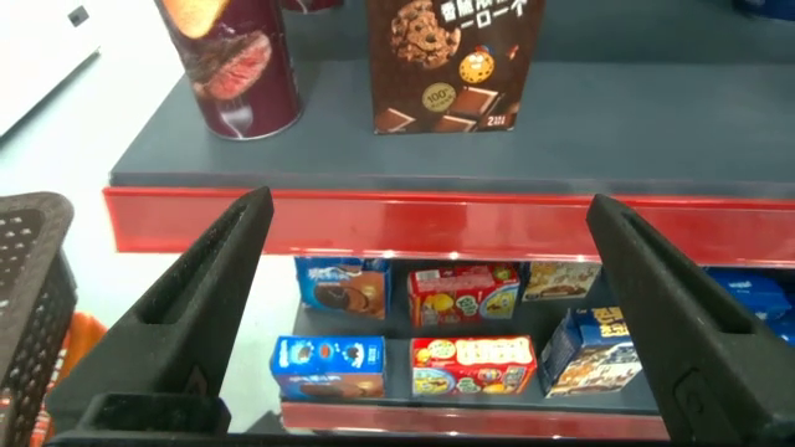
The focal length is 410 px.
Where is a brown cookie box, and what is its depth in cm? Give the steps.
Position in the image: (450, 62)
Endpoints: (370, 67), (528, 67)
Apparent size = 528 − 370 = 158 px
Physical size ≈ 8.6 cm
Distance from the camera = focal length × physical size ÷ apparent size = 410 × 8.6 ÷ 158 = 22.3 cm
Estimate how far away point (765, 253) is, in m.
0.233
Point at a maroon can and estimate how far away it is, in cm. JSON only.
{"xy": [236, 62], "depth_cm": 21.3}
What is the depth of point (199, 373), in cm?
8.3
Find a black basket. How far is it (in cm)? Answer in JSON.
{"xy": [30, 298], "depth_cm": 25.1}
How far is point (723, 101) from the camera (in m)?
0.274
